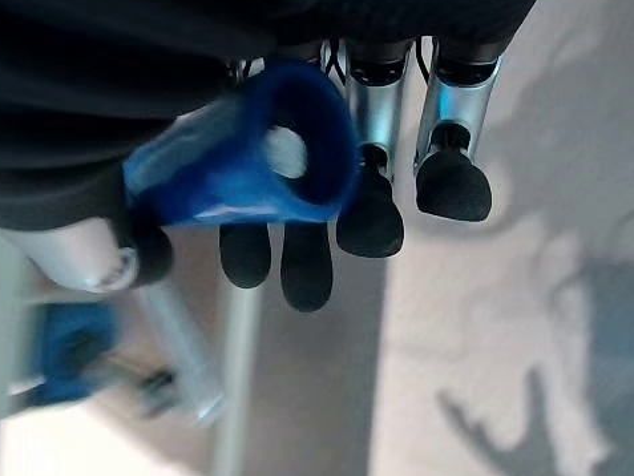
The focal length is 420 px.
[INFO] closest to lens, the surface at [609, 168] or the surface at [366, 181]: the surface at [366, 181]
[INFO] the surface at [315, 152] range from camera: 8.3cm
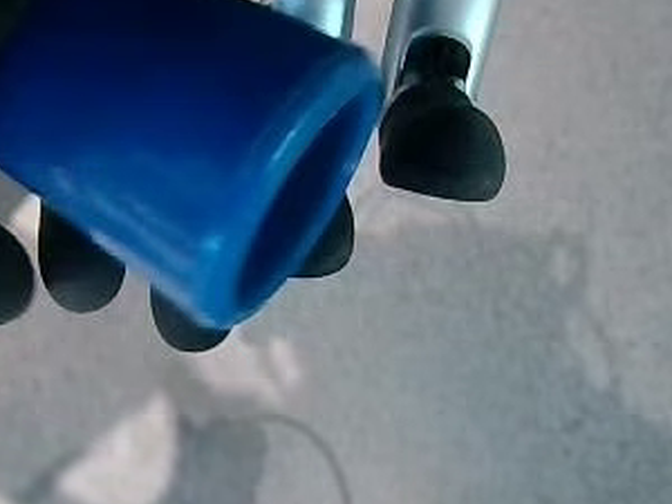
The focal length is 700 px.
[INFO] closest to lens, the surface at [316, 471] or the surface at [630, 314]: the surface at [316, 471]
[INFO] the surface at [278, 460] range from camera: 40.1cm
